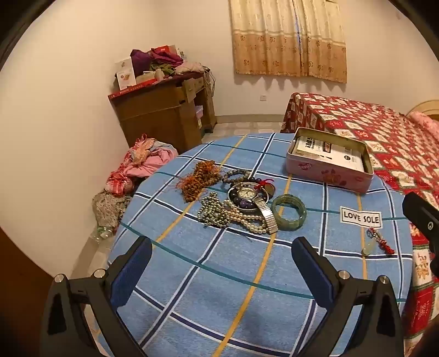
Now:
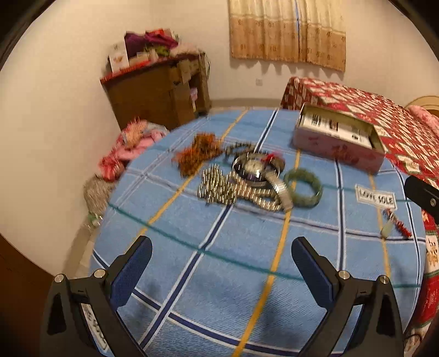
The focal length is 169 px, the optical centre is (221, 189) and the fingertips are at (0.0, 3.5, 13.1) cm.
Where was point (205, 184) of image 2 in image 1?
[204, 209]
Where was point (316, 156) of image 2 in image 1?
[306, 180]
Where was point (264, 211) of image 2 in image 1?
[253, 233]
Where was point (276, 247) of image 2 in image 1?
[259, 264]
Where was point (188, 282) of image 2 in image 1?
[187, 288]
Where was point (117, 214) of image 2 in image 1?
[129, 233]
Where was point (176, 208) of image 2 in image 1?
[179, 229]
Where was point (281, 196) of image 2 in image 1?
[268, 221]
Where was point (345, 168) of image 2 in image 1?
[333, 190]
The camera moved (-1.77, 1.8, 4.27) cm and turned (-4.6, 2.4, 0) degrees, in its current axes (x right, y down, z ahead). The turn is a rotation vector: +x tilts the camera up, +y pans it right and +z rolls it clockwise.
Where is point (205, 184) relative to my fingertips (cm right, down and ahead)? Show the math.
In image 1: (204, 209)
Lens distortion: too large to triangulate
Depth ≈ 24.8 cm
Right of the camera = (x − centre x) × depth / focal length = (205 − 221) × 24.8 / 169 = -2.3 cm
Down from the camera = (y − centre y) × depth / focal length = (184 − 189) × 24.8 / 169 = -0.7 cm
Offset = (right, down, depth) − fingertips = (-2.3, -0.7, 24.8) − (0.0, 3.5, 13.1) = (-2.3, -4.2, 11.7) cm
Between the fingers? no
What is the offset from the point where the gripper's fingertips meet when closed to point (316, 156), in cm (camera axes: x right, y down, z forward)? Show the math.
In image 1: (306, 180)
Lens distortion: too large to triangulate
Depth ≈ 27.8 cm
Right of the camera ≈ 17.9 cm
Down from the camera ≈ -6.1 cm
Offset = (right, down, depth) − fingertips = (17.9, -6.1, 27.8) − (0.0, 3.5, 13.1) = (17.9, -9.6, 14.7) cm
Between the fingers? no
